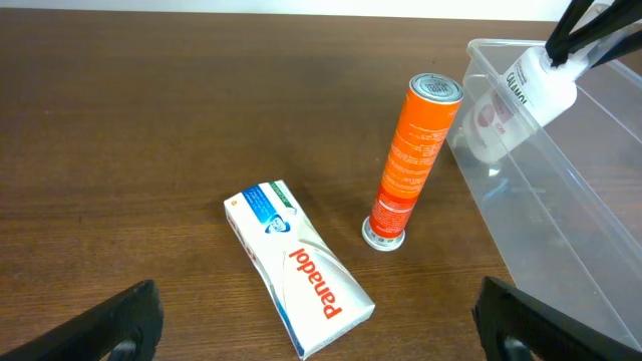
[INFO] depth reading for the orange cylindrical tube: 188 millimeters.
[INFO] the flat white-and-blue cardboard box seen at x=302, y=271 L-R distance from jaws: Left 12 millimeters.
[INFO] tool tip to the flat white-and-blue cardboard box along axis: 90 millimeters.
[INFO] the orange cylindrical tube L/R of the fingertips: Right.
